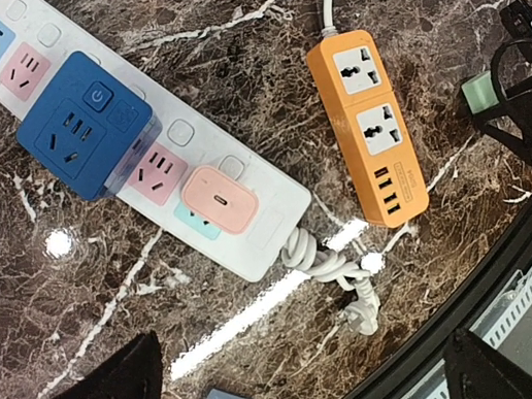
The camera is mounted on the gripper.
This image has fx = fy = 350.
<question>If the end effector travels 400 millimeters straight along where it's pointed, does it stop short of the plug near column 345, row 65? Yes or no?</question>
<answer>no</answer>
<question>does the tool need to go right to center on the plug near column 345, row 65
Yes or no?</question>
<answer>yes</answer>
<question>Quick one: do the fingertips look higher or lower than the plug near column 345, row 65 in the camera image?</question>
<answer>lower</answer>
